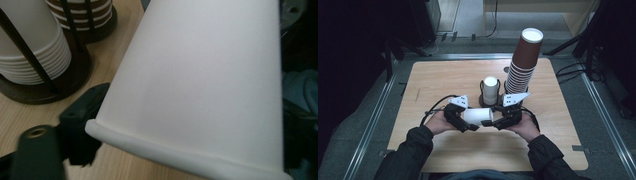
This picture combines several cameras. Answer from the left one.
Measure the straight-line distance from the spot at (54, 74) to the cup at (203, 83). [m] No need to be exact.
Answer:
0.18 meters
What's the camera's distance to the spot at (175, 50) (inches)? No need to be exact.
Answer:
3 inches
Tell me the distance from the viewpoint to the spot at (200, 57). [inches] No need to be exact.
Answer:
3 inches
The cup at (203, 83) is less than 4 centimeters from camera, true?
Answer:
No
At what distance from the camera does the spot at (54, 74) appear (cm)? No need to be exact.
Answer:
18 centimeters
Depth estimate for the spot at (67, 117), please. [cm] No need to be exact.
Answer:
7 centimeters
